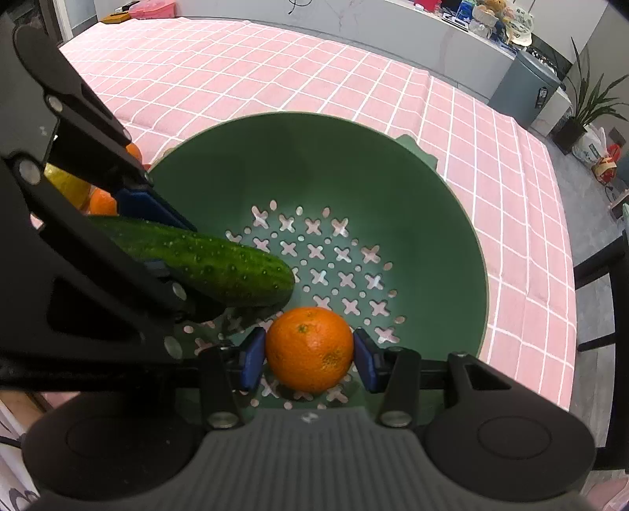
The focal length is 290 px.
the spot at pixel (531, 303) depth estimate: 23 cm.
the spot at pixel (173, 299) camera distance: 8 cm.
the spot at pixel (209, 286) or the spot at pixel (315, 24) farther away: The spot at pixel (315, 24).
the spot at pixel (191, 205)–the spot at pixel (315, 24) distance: 167 cm.
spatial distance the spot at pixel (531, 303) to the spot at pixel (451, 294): 16 cm.
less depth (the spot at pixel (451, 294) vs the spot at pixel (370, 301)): The spot at pixel (451, 294).
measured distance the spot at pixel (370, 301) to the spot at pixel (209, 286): 12 cm.
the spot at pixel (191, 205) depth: 17 cm.
